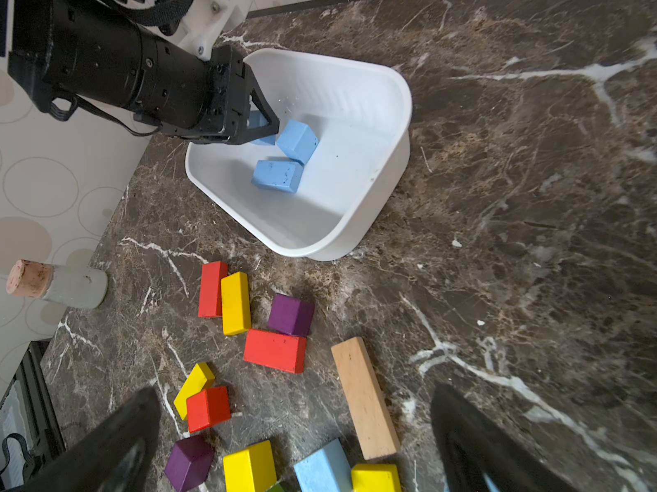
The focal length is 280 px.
Do you know how wide the tan plank at (379, 441) is? Answer in a sentence.
=> The real width of the tan plank at (379, 441) is roughly 0.027 metres.
Of the blue cube at (297, 142) and the tan plank at (379, 441), which sits deeper in the scene? Answer in a sentence.
=> Given the blue cube at (297, 142) and the tan plank at (379, 441), the farther one from the lens is the blue cube.
